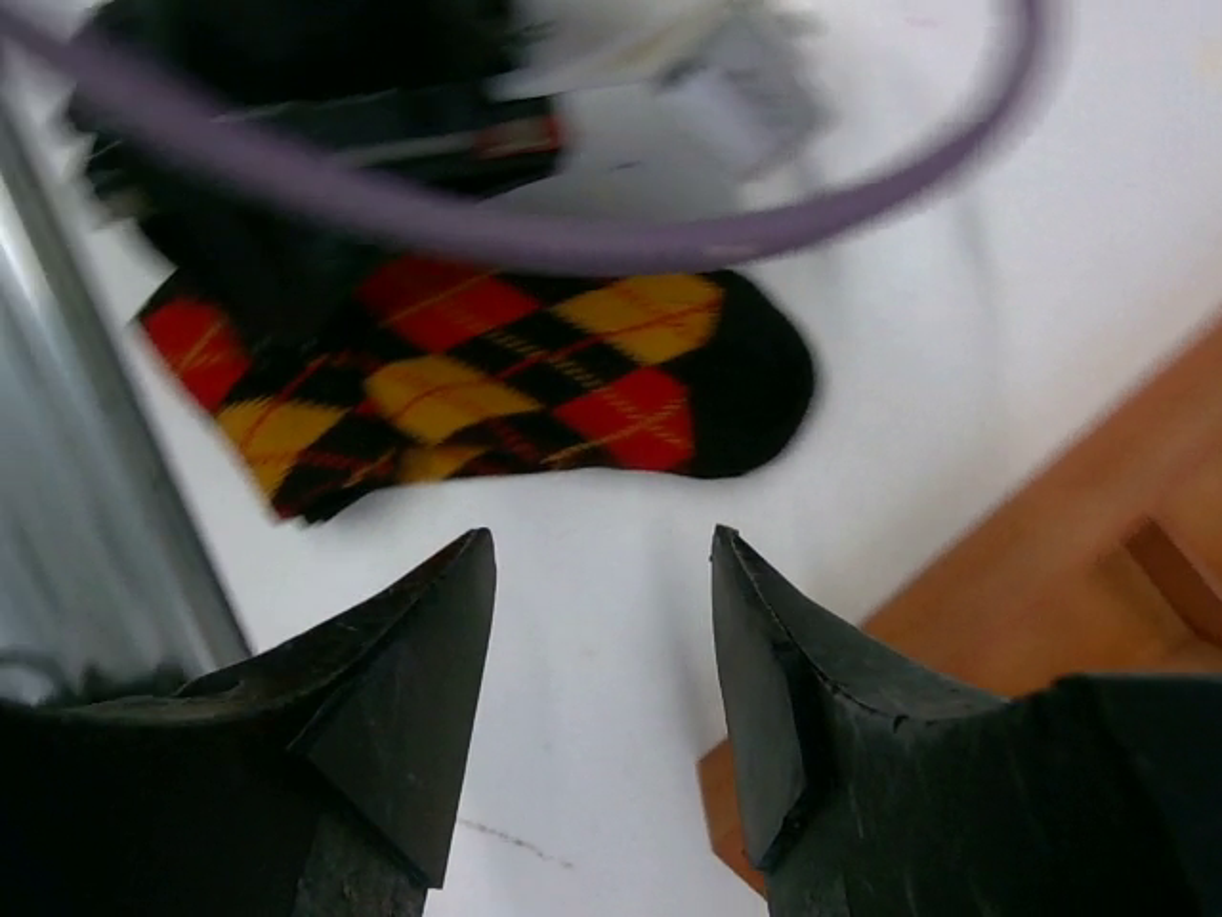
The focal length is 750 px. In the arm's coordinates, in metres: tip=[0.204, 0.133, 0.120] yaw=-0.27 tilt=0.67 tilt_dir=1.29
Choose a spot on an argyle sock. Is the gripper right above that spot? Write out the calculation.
Argyle sock: at (461, 371)
Spot straight below the gripper: (610, 450)
Offset right in the image ≈ -0.047 m
Offset up in the image ≈ 0.025 m
Image right, in the arm's axes = (cos(yaw), sin(yaw)) = (cos(-0.27), sin(-0.27)) = (0.964, -0.267)
Image up, in the arm's axes = (-sin(yaw), cos(yaw)) = (0.267, 0.964)
Move = offset right * image right + offset up * image up = -0.047 * (0.964, -0.267) + 0.025 * (0.267, 0.964) = (-0.039, 0.037) m
New position = tip + move = (0.204, 0.133) + (-0.039, 0.037) = (0.165, 0.170) m
Length of the move = sqrt((-0.039)^2 + 0.037^2) = 0.054 m
Lined up (within 0.02 m)? 0.054 >= 0.02, so no
